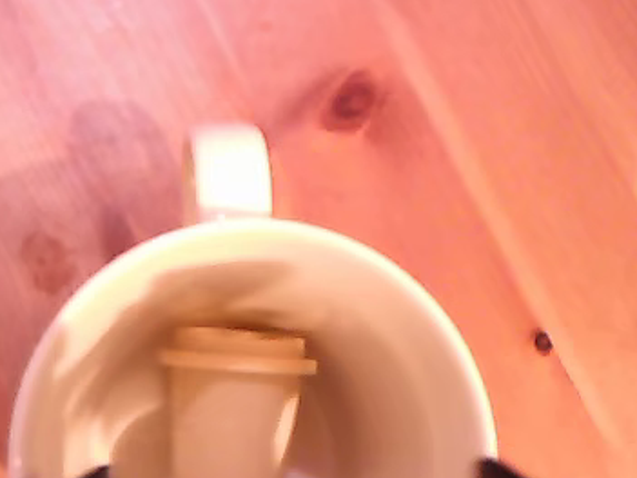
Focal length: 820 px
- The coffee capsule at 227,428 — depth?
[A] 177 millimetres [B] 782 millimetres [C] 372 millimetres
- [A] 177 millimetres
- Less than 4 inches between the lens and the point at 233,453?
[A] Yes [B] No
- [B] No
